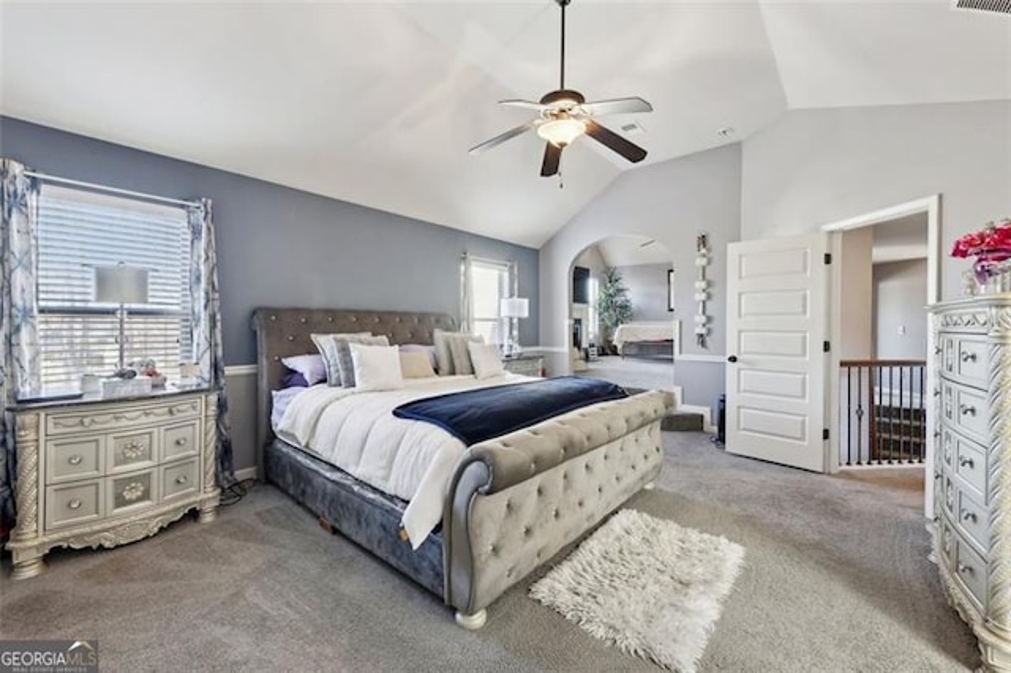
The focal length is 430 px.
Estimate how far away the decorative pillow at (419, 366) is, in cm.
394.7
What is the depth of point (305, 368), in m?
3.545
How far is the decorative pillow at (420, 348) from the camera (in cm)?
429.3
